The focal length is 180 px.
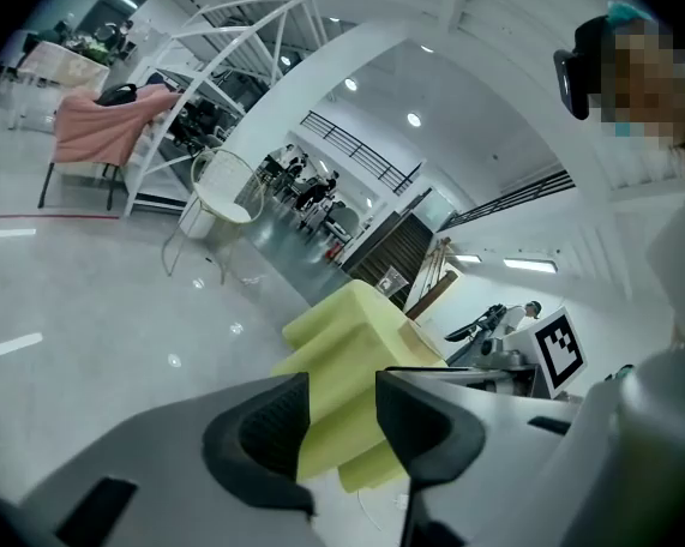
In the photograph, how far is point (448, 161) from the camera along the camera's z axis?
5.61 metres

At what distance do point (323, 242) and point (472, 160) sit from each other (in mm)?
5909

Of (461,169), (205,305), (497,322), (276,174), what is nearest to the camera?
(205,305)

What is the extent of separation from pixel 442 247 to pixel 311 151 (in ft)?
19.97

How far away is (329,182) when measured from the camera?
15.444 ft

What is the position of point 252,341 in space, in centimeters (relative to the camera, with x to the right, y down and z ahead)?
(-53.8, 39.9, 97.1)

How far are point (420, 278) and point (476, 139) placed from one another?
15.850 feet

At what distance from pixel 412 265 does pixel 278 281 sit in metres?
3.69

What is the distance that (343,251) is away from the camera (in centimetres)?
303.2

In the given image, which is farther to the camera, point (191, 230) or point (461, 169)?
point (461, 169)

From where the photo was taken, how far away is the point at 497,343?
6.04 inches

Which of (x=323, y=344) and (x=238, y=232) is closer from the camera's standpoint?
(x=323, y=344)

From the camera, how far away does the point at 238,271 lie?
1.30 meters

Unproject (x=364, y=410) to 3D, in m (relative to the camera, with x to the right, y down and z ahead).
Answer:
(0.044, 0.277, 0.308)

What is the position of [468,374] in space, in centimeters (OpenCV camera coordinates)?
(10.5, 8.3, 11.9)

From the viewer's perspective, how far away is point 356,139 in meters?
6.23

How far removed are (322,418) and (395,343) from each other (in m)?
0.23

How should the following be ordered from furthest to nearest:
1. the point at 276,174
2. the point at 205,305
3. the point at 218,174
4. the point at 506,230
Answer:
the point at 276,174 → the point at 506,230 → the point at 218,174 → the point at 205,305

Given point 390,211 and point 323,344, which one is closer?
point 323,344

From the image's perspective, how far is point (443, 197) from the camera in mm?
6670

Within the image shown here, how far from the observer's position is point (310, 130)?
6.32 m

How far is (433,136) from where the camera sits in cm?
519.2

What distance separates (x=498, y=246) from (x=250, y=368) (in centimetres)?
452.9
